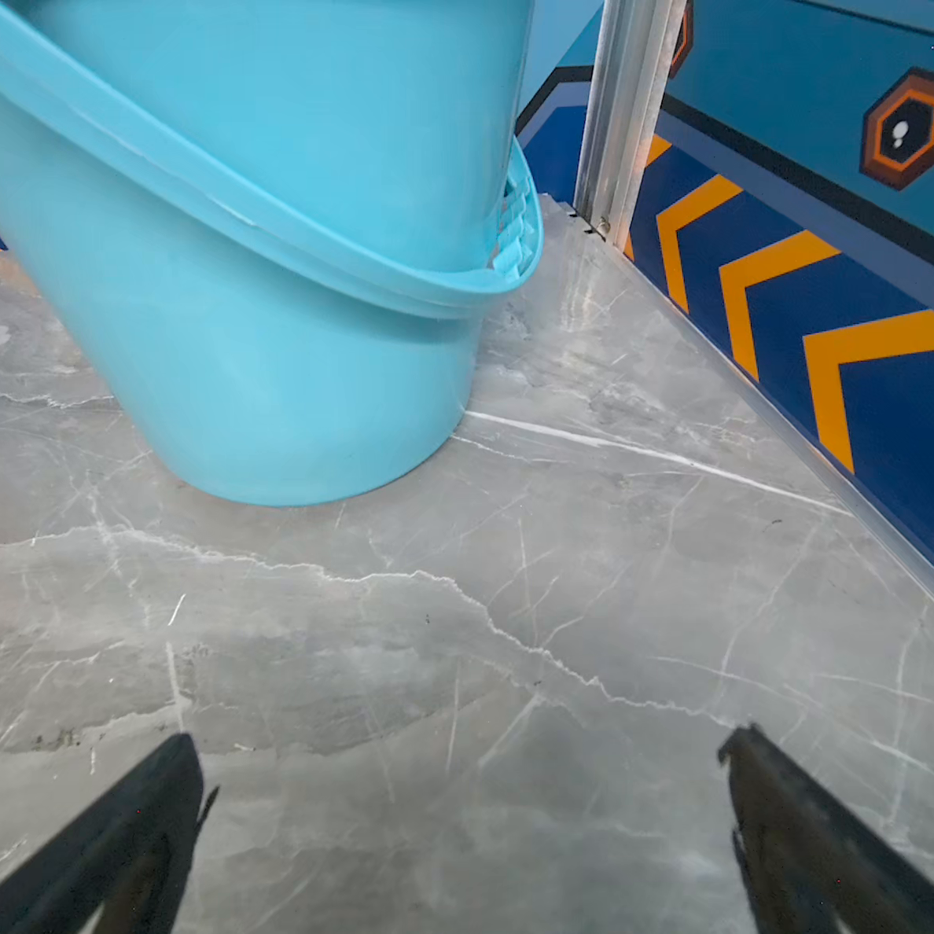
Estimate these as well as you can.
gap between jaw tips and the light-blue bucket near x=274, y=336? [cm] 11.8cm.
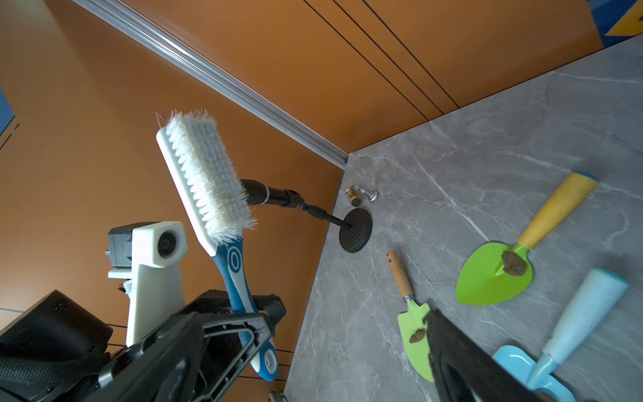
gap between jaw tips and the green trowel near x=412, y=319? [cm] 37.2cm.
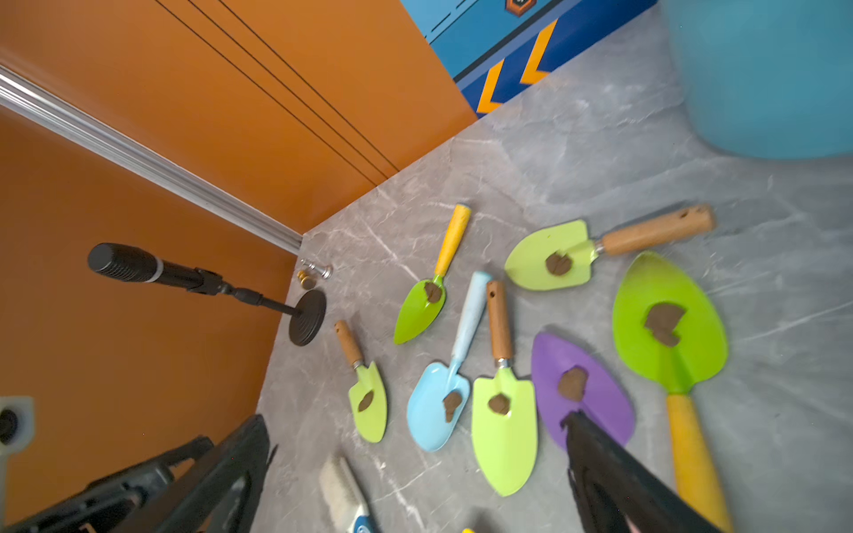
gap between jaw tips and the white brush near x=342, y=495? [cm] 37.4cm.
